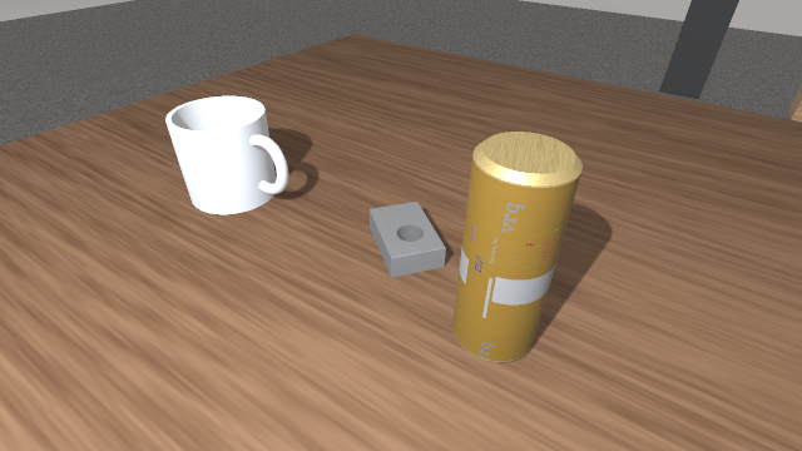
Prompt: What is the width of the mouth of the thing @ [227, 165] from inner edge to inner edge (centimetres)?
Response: ~7.2 centimeters

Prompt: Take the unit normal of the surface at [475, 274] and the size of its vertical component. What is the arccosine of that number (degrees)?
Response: ~90 degrees

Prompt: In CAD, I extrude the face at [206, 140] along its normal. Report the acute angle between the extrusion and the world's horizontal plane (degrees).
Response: ~0 degrees

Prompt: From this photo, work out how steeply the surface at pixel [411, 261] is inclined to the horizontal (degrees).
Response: ~89 degrees

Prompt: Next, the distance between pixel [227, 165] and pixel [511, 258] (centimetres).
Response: ~26.0 centimeters

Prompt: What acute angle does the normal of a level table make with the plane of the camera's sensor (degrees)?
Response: ~36 degrees

